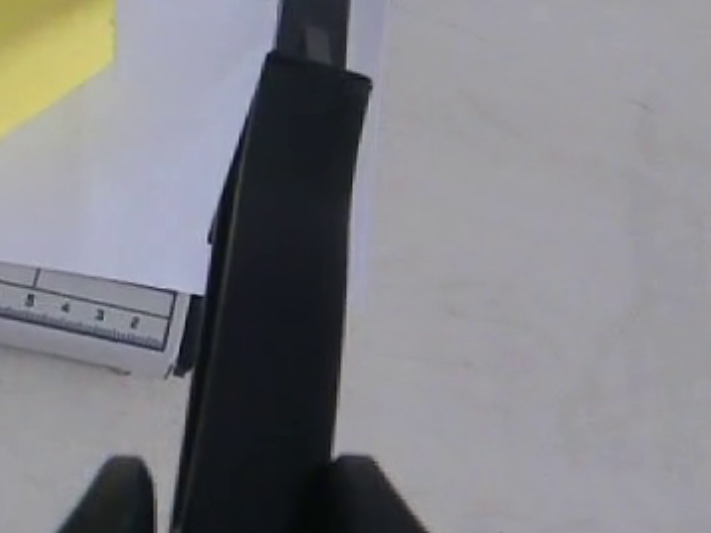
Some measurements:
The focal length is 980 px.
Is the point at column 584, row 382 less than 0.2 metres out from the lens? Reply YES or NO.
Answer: NO
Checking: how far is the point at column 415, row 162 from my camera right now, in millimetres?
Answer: The camera is 349 millimetres from the point at column 415, row 162.
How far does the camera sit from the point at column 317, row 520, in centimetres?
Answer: The point at column 317, row 520 sits about 11.5 centimetres away.
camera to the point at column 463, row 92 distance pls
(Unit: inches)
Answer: The camera is 14.2 inches from the point at column 463, row 92.
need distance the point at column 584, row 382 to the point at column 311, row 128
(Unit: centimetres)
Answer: About 21.5 centimetres, straight-line.
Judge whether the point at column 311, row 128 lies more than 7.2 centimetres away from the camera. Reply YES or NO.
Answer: YES
